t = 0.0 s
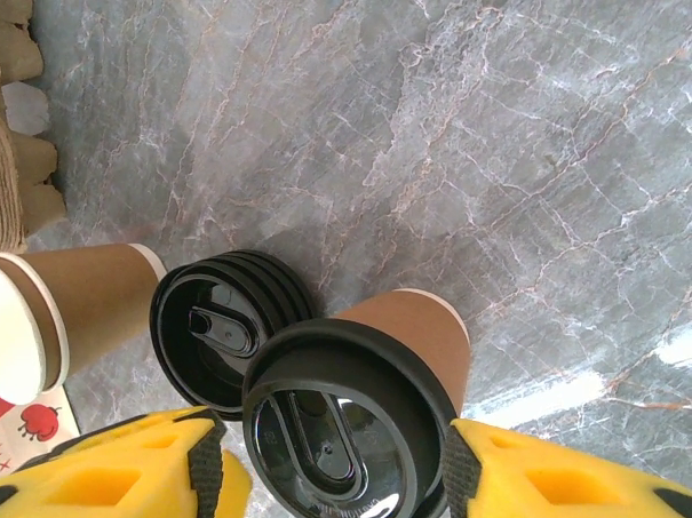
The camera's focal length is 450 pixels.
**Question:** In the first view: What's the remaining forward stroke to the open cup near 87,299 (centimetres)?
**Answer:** 15.8 centimeters

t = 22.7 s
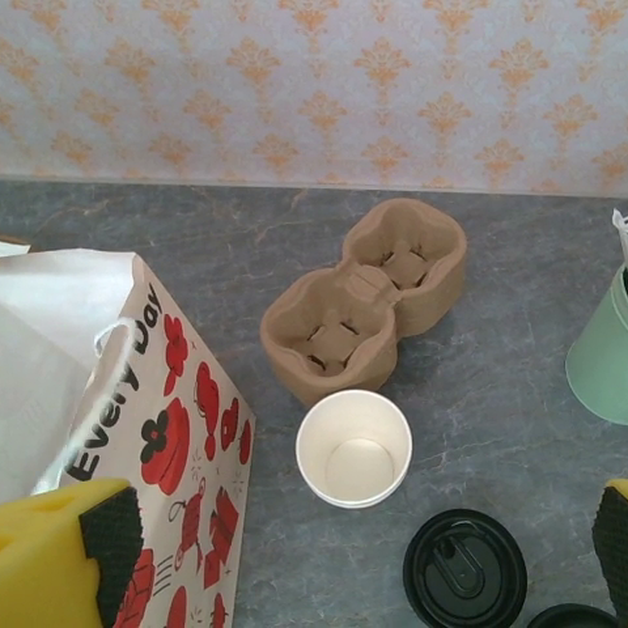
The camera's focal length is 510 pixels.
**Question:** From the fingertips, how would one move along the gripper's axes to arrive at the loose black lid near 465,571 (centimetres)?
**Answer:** 7.8 centimeters right, 28.5 centimeters down, 19.9 centimeters forward

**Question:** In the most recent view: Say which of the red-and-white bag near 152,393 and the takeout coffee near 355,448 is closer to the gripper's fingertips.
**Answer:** The red-and-white bag

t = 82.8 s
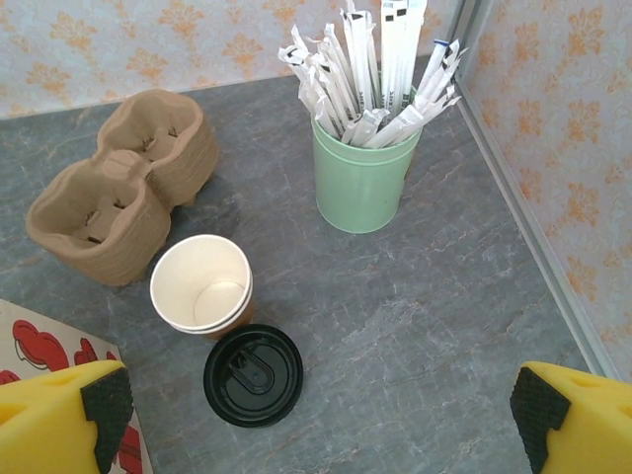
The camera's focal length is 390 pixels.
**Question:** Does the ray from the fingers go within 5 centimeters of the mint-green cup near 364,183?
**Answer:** No

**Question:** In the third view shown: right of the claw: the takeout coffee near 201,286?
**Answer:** No

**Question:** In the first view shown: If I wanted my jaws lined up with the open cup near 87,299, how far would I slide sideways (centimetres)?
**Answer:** 14.3 centimeters left

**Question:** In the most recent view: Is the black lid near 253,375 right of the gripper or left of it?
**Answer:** Left

